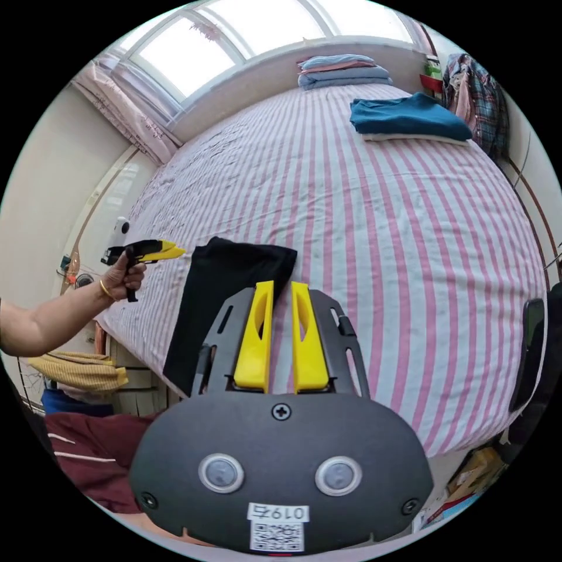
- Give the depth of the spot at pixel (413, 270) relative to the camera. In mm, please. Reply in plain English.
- The spot at pixel (413, 270) sits 246 millimeters from the camera.
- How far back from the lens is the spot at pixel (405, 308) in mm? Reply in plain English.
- The spot at pixel (405, 308) has a depth from the camera of 238 millimeters.
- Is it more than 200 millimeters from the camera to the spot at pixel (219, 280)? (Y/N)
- Y
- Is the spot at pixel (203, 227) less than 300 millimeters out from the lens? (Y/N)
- N
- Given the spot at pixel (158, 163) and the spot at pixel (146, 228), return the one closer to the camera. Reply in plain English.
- Of the spot at pixel (158, 163) and the spot at pixel (146, 228), the shallower in depth is the spot at pixel (146, 228).
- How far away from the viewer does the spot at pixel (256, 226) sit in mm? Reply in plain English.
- Measured from the camera, the spot at pixel (256, 226) is 463 millimeters away.
